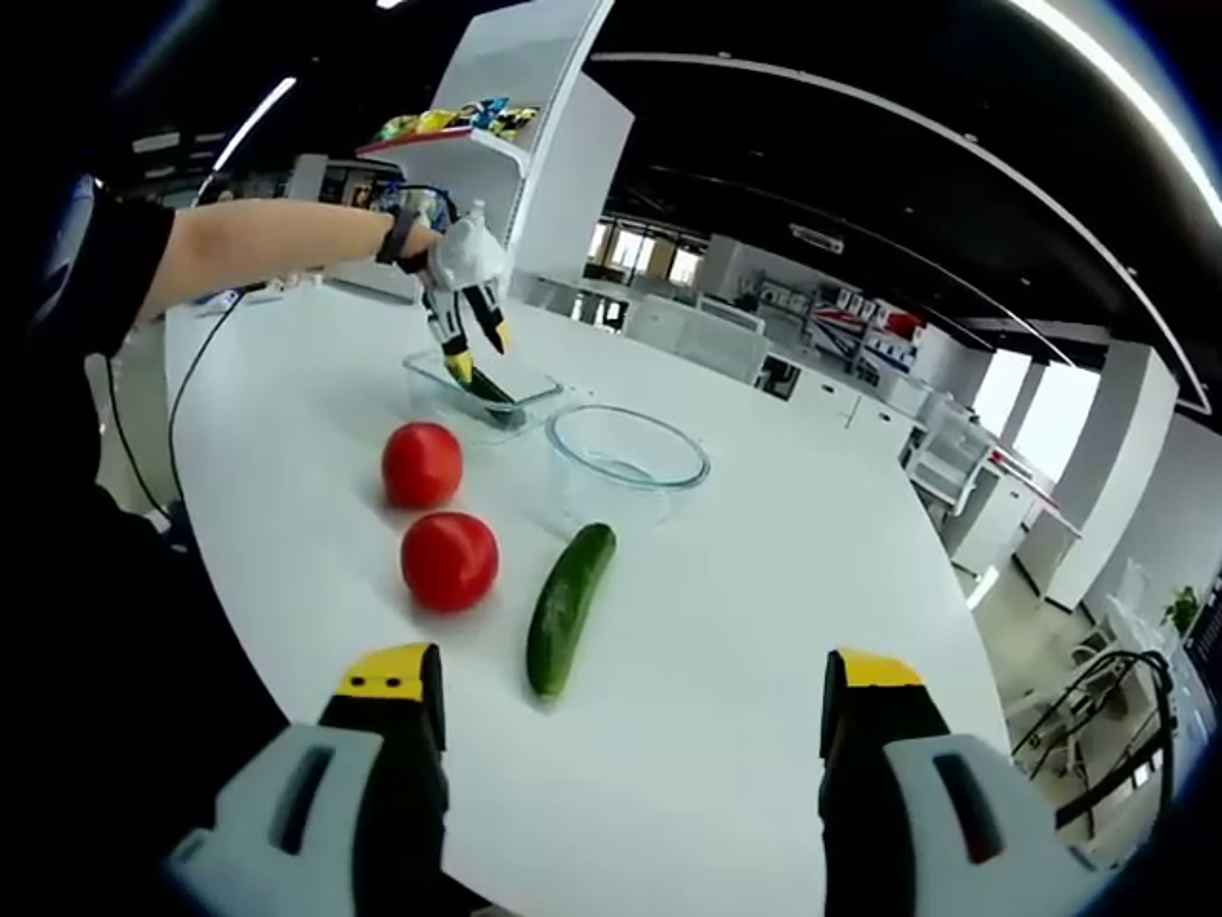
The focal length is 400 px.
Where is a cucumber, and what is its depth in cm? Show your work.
Position in the image: (569, 587)
Edge pixels: (538, 598), (585, 615)
Size in the image = √((585 - 538)² + (615 - 598)²) = 50 px
Real size ≈ 3.1 cm
Distance from the camera = focal length × real size / size in the image = 400 × 3.1 / 50 = 24.8 cm
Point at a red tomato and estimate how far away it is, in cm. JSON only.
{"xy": [447, 558], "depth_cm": 21.7}
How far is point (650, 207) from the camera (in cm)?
553.1
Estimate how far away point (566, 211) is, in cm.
278.5
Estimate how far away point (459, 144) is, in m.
0.822
